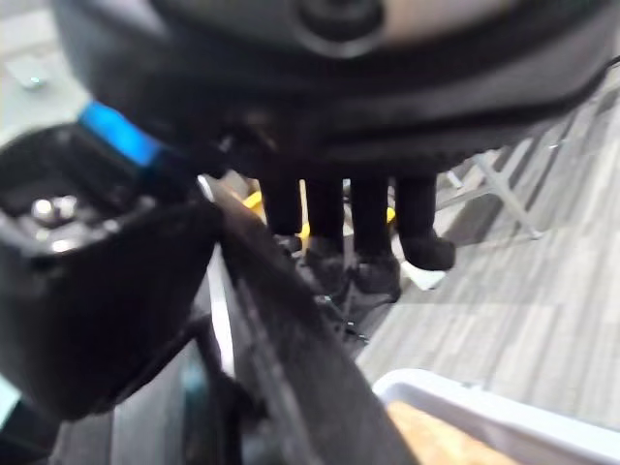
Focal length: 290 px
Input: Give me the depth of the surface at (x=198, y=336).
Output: approximately 6.4 cm
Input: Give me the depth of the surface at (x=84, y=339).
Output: approximately 5.2 cm
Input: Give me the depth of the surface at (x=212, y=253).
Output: approximately 6.6 cm
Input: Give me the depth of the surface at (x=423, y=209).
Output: approximately 11.0 cm
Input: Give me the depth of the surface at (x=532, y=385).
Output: approximately 75.7 cm
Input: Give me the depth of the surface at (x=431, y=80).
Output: approximately 4.7 cm
